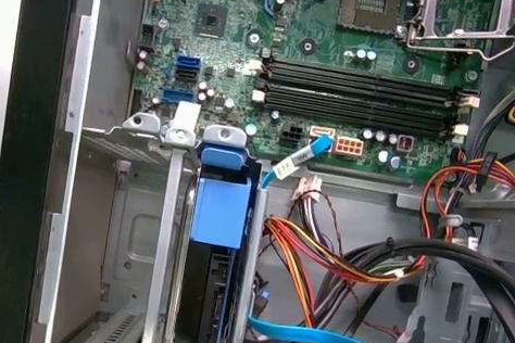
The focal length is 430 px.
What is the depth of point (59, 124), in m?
0.16
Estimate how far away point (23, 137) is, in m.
0.16
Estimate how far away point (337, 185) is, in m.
0.33
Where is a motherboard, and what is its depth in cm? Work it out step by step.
Pixel: (294, 55)
Endpoints: (140, 36), (477, 85)
Span in pixels = √((477 − 140)² + (85 − 36)²) = 341 px
Real span ≈ 24.5 cm
Depth = focal length × real span / span in pixels = 430 × 24.5 / 341 = 30.9 cm
